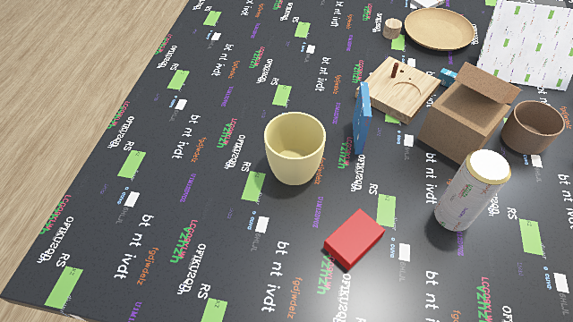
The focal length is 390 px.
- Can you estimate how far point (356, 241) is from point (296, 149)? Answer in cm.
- 18.9cm
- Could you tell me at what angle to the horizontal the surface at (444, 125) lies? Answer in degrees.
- 90°
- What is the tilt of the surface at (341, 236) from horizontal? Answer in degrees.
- 0°
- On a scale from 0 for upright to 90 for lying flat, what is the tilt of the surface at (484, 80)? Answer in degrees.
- 37°
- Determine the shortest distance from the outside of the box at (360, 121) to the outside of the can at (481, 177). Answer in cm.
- 14.0cm
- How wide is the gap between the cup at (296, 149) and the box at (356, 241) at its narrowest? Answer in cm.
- 8.7cm
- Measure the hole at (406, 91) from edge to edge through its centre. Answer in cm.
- 5.2cm
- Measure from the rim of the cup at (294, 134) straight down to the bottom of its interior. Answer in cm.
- 7.7cm
